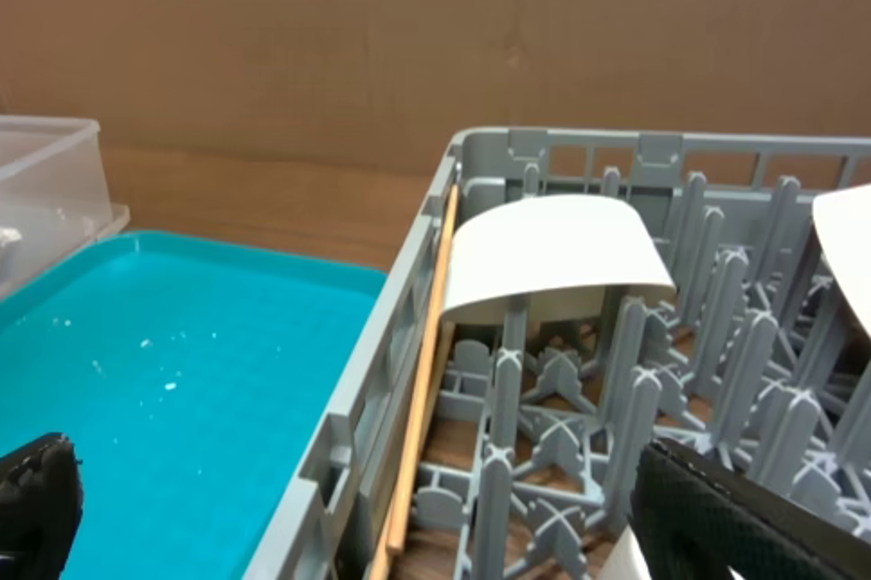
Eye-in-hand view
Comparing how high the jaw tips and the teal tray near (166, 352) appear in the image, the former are lower.
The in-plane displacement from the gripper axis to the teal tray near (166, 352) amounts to 0.131m to the left and 0.157m down.
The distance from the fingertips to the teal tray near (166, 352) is 0.333m.
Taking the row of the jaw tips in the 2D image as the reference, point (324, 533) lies below it.
